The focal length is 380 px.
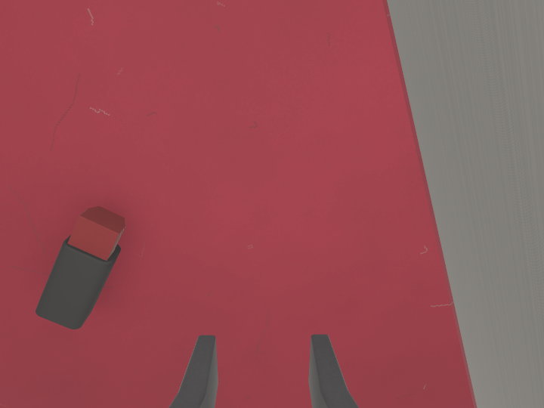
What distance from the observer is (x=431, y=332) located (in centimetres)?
16.9

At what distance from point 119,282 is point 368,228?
0.104 m

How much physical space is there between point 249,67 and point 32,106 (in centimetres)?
7.6

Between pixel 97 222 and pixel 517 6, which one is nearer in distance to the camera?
pixel 97 222

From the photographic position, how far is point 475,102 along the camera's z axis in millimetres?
404

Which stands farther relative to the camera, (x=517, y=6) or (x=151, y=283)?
(x=517, y=6)

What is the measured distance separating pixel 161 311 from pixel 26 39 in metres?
0.111

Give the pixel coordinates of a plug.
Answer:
(81, 268)

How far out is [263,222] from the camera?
0.148 meters

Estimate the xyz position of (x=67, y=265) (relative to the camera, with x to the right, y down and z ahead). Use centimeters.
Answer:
(-7.3, 2.2, 13.6)

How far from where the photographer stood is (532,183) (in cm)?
35.2

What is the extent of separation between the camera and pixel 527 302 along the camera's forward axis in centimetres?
44.2

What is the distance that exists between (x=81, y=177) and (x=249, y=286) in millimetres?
77

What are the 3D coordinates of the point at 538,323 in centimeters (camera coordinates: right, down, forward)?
(30.4, 13.7, 43.4)

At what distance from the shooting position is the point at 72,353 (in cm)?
17.0

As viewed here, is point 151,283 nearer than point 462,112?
Yes

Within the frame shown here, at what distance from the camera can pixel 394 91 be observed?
0.131 meters

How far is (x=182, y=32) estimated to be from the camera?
123 mm
